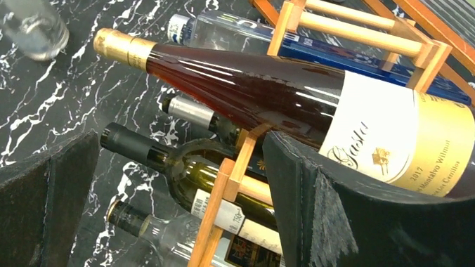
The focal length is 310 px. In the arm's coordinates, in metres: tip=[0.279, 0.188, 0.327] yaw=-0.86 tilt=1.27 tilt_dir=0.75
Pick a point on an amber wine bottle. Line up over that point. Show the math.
Amber wine bottle: at (187, 165)
Going straight down, the gripper lands at: (205, 177)
Error right in the image ≈ -0.017 m
Error up in the image ≈ 0.012 m
Image right, in the arm's axes = (cos(yaw), sin(yaw)) = (cos(-0.86), sin(-0.86)) = (0.652, -0.758)
Image up, in the arm's axes = (-sin(yaw), cos(yaw)) = (0.758, 0.652)
Move = error right × image right + error up × image up = -0.017 × (0.652, -0.758) + 0.012 × (0.758, 0.652) = (-0.002, 0.021) m
Target = tip + move = (0.279, 0.188) + (-0.002, 0.021) = (0.277, 0.209) m
Length of the move = √((-0.002)² + 0.021²) = 0.021 m
Lined up already (within 0.02 m)? 0.021 ≥ 0.02, so no
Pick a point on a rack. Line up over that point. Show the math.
Rack: at (404, 41)
Going straight down, the gripper lands at: (205, 177)
Error right in the image ≈ 0.166 m
Error up in the image ≈ 0.092 m
Image right, in the arm's axes = (cos(yaw), sin(yaw)) = (cos(-0.86), sin(-0.86)) = (0.652, -0.758)
Image up, in the arm's axes = (-sin(yaw), cos(yaw)) = (0.758, 0.652)
Move = error right × image right + error up × image up = 0.166 × (0.652, -0.758) + 0.092 × (0.758, 0.652) = (0.178, -0.066) m
Target = tip + move = (0.279, 0.188) + (0.178, -0.066) = (0.457, 0.122) m
Length of the move = √(0.178² + (-0.066)²) = 0.190 m
Lined up already (within 0.02 m)? 0.190 ≥ 0.02, so no
